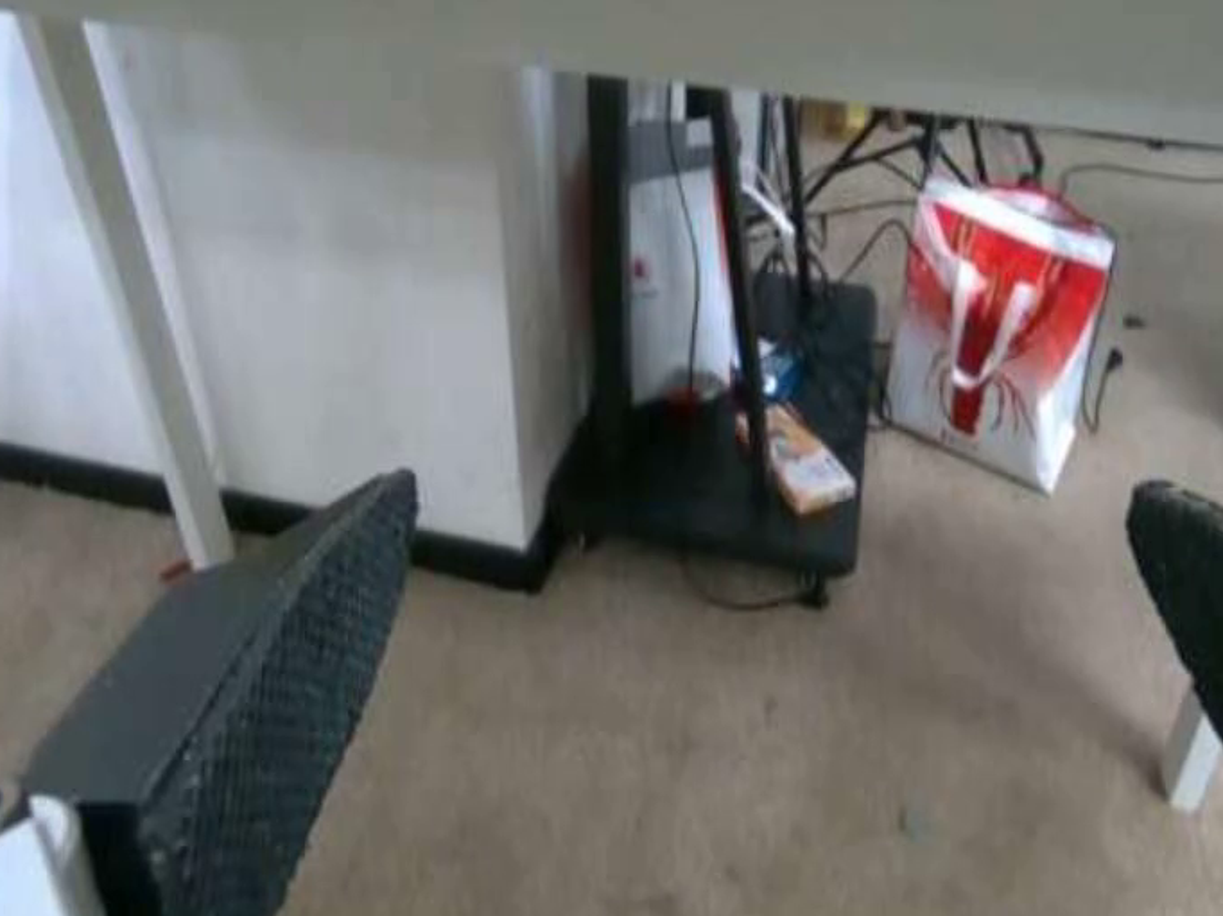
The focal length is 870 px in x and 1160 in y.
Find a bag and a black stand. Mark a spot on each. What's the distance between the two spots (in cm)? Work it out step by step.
Bag: pixel (1006, 264), depth ≈ 127.2 cm
Black stand: pixel (666, 474), depth ≈ 121.3 cm
Gap across the image ≈ 54.8 cm
Depth gap = 127.2 − 121.3 = 5.9 cm
Straight-line distance = √(gap across the image² + depth gap²) = √(54.8² + 5.9²) = 55.1 cm
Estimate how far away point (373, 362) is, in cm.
106.6
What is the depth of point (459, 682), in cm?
104.4
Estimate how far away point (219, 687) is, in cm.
7.6
